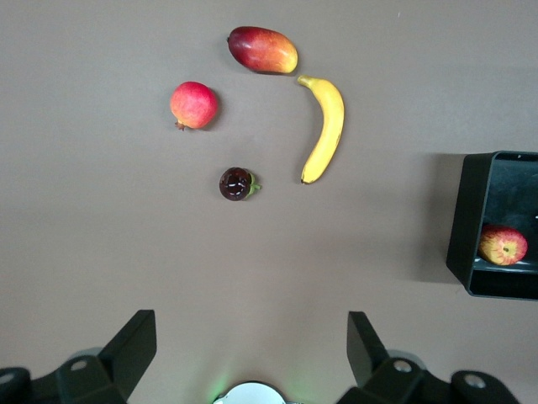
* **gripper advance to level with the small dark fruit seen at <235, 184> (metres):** 0.427
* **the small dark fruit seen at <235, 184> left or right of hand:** left
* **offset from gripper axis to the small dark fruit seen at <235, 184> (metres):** 0.055 to the left, 0.062 up
